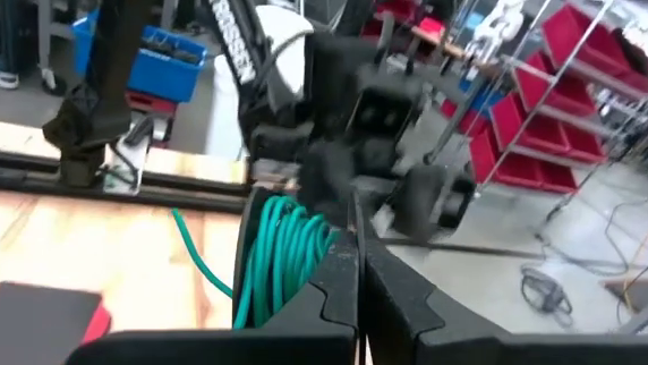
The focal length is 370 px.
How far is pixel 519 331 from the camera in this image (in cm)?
189.1

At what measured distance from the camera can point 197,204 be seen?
0.62 metres

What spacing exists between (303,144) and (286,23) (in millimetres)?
1533

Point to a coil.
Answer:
(283,256)

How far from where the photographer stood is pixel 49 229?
1.602 ft

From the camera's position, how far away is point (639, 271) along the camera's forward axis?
304.6 centimetres

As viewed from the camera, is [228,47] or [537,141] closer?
[228,47]

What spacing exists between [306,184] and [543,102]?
2829 mm

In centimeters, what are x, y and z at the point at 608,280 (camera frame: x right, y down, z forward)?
(220.5, 76.0, 278.9)

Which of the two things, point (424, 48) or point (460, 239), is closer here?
point (460, 239)

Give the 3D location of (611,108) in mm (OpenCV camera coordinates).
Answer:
(2435, -629, 3087)

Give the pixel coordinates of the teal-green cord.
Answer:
[299, 239]

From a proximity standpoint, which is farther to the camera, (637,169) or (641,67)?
(637,169)

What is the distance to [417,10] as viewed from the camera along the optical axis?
3895mm

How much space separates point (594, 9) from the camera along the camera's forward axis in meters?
2.50

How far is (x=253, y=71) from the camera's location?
360mm

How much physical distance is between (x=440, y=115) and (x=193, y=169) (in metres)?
3.61

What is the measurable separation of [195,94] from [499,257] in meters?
2.43

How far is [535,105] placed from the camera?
2.57 meters
